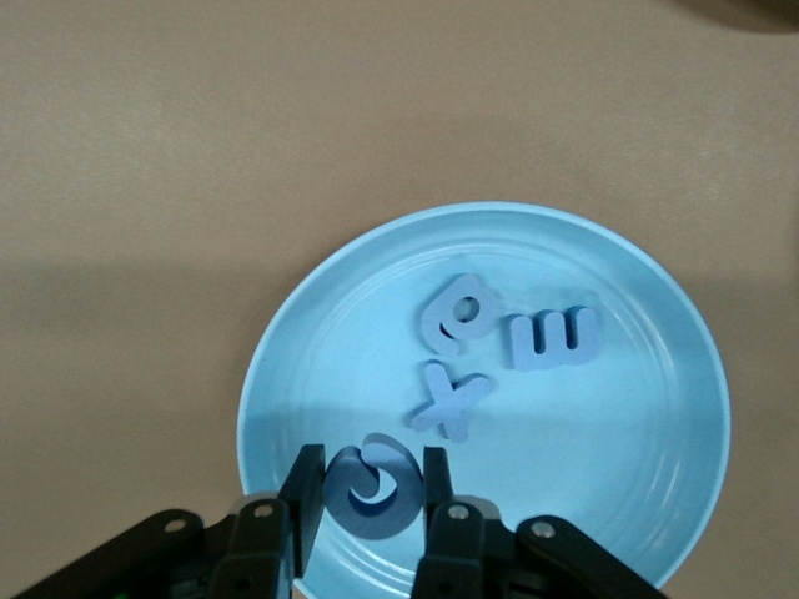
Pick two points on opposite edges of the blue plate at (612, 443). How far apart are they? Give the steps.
Actual size ~ 18.4 cm
Edge pixels: (271, 322), (729, 425)
Size in the image = sqrt((729 - 271)**2 + (425 - 322)**2) = 469 px
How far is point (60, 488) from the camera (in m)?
0.223
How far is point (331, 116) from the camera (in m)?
0.195
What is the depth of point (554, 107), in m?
0.196
